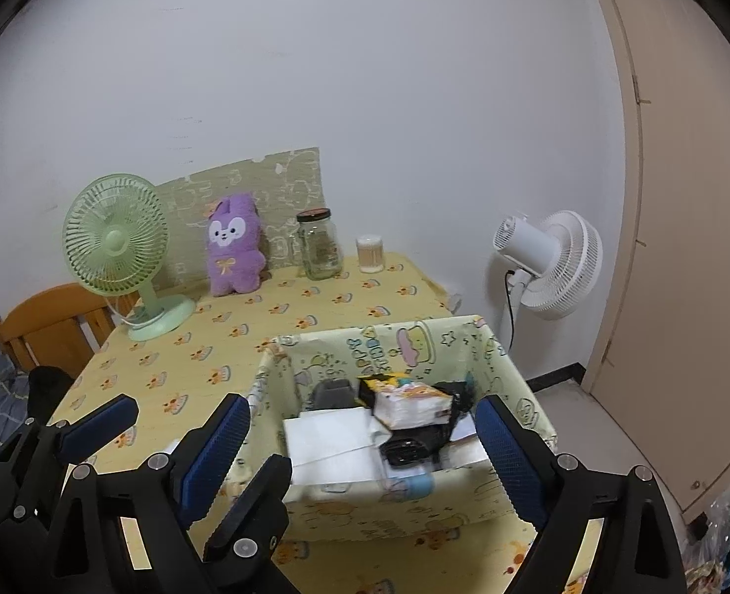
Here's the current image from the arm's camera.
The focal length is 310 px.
Which object lies further away from the lens, the spot at pixel (602, 174) or the spot at pixel (477, 543)?
[A] the spot at pixel (477, 543)
[B] the spot at pixel (602, 174)
[B] the spot at pixel (602, 174)
Which object lies further away from the lens, the spot at pixel (394, 448) or the spot at pixel (505, 137)?
[A] the spot at pixel (394, 448)
[B] the spot at pixel (505, 137)
[B] the spot at pixel (505, 137)
Measure the spot at pixel (477, 543) to the spot at pixel (218, 277), straight line.
[A] 131.2 cm
[B] 92.3 cm
[C] 64.9 cm
[C] 64.9 cm
The spot at pixel (314, 186) and the spot at pixel (505, 137): distance?
[A] 448.7 cm
[B] 220.3 cm
[C] 53.1 cm
[D] 108.1 cm
[C] 53.1 cm
distance from camera to the spot at pixel (423, 140)?
[A] 335.3 cm
[B] 114.7 cm
[C] 196.1 cm
[D] 67.1 cm
[D] 67.1 cm
how far away is the spot at pixel (218, 277) from the camera in this shot
[A] 41.1 cm
[B] 27.5 cm
[C] 18.4 cm
[D] 61.3 cm
[D] 61.3 cm
What distance is the spot at pixel (314, 186) from the camera at?
[A] 68.1 cm
[B] 105.5 cm
[A] 68.1 cm
